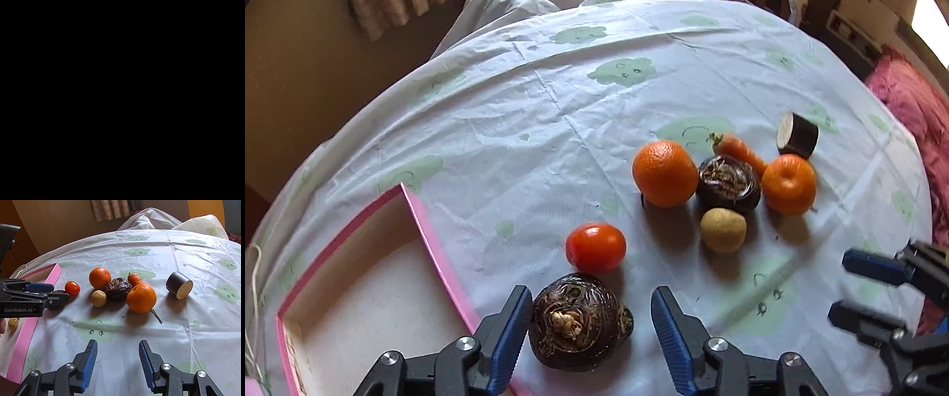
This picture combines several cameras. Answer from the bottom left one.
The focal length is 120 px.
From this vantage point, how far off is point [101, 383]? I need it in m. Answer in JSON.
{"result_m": 0.109}
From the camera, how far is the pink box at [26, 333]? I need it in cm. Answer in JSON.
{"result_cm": 16.1}
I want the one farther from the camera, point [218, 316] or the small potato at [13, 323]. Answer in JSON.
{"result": "small potato at [13, 323]"}
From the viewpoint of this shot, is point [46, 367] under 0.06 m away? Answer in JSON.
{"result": false}
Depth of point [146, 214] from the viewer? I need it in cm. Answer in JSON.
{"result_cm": 59.9}
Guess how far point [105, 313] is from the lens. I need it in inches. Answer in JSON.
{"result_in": 7.0}
